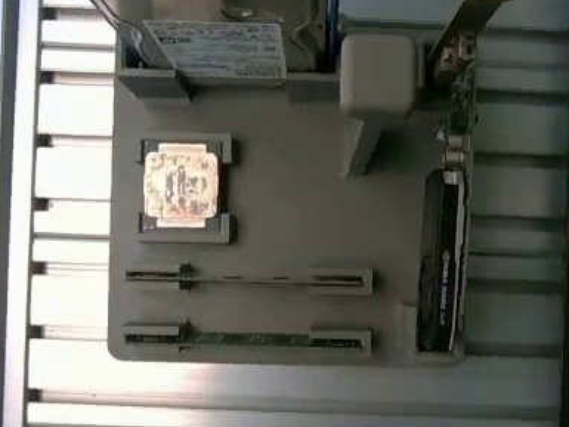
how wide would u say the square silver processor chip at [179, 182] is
0.044m
